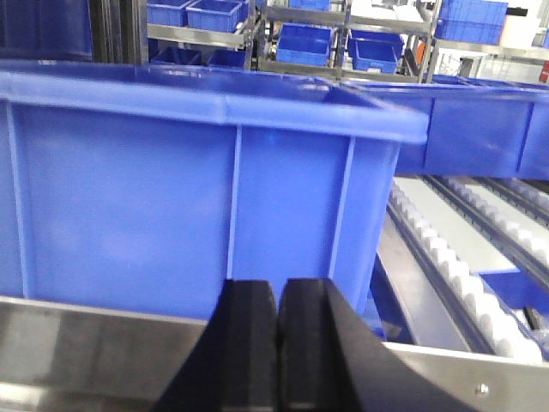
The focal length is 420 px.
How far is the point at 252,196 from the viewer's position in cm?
27.4

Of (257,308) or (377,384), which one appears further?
(257,308)

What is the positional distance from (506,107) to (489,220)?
0.261 m

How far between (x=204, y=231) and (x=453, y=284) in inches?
10.78

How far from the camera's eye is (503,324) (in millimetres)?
346

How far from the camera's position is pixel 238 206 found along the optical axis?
275 mm

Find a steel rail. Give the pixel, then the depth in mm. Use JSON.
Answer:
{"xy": [87, 344], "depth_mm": 290}

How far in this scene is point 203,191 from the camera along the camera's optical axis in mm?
273

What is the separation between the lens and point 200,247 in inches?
11.20

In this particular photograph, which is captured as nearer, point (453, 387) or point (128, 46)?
point (453, 387)

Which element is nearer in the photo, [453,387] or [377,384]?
[377,384]

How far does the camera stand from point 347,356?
0.077 meters

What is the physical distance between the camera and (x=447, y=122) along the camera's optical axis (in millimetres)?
802

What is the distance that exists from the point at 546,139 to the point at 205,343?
0.909 metres

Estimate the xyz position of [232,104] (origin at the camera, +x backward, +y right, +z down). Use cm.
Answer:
(-23.9, -2.4, -4.9)

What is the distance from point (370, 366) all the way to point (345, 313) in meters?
0.020

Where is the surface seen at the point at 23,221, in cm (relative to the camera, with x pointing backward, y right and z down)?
(-27.6, -16.2, 2.0)

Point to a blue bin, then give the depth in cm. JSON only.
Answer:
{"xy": [198, 190], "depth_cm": 27.3}

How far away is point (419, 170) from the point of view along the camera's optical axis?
813 millimetres
